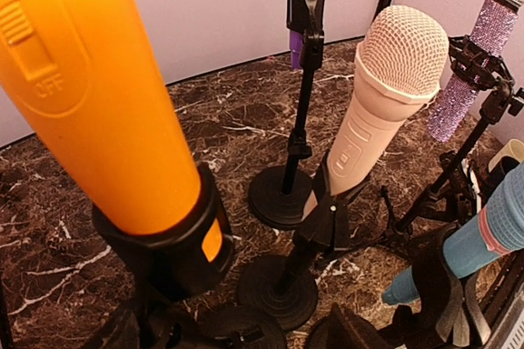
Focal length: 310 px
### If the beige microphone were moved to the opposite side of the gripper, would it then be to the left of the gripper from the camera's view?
Yes.

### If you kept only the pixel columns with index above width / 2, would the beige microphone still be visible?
Yes.

